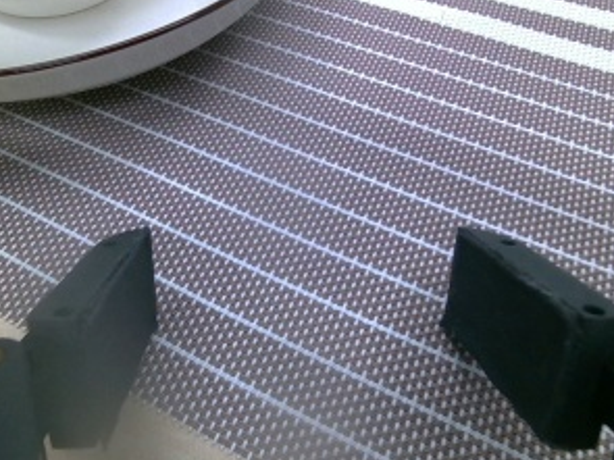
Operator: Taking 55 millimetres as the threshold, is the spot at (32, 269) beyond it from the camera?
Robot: Yes.
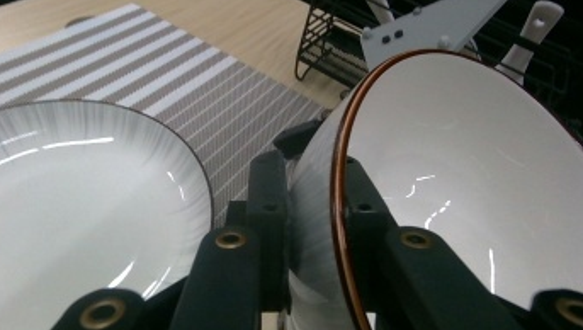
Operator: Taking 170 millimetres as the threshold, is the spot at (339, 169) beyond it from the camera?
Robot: No.
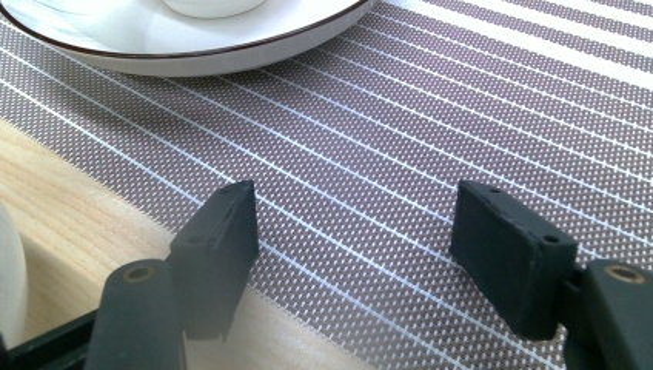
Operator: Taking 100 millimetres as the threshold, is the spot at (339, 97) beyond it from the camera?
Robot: Yes.
